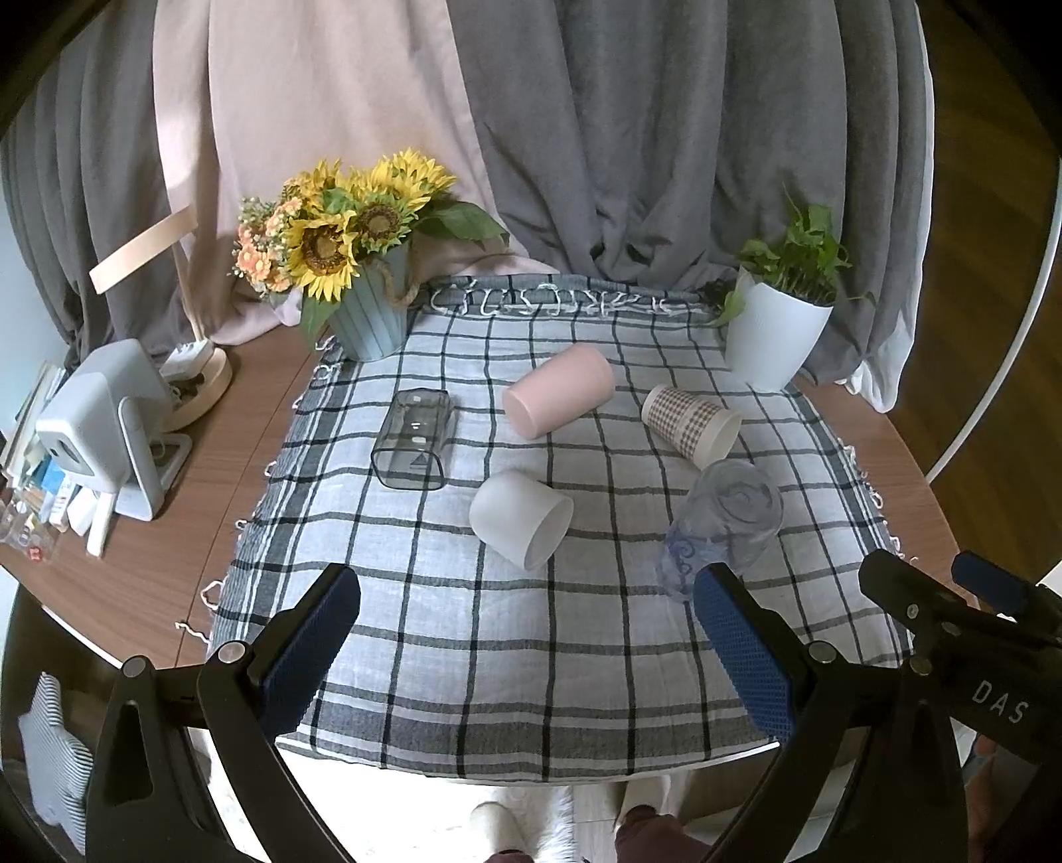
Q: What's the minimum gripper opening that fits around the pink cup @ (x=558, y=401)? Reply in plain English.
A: Width-wise, the pink cup @ (x=558, y=401) comes in at 6.9 cm.
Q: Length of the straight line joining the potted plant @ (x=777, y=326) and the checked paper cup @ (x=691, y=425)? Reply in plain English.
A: Taking depth into account, the potted plant @ (x=777, y=326) and the checked paper cup @ (x=691, y=425) are 20.7 cm apart.
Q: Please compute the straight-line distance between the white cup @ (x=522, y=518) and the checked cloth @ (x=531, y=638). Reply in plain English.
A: The white cup @ (x=522, y=518) and the checked cloth @ (x=531, y=638) are 9.7 cm apart.
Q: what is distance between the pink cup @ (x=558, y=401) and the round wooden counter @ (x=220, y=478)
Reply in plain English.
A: As the crow flies, the pink cup @ (x=558, y=401) to the round wooden counter @ (x=220, y=478) is 41.6 cm.
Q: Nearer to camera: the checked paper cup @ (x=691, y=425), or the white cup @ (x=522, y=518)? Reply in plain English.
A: The nearer to the camera, of the checked paper cup @ (x=691, y=425) and the white cup @ (x=522, y=518), is the white cup.
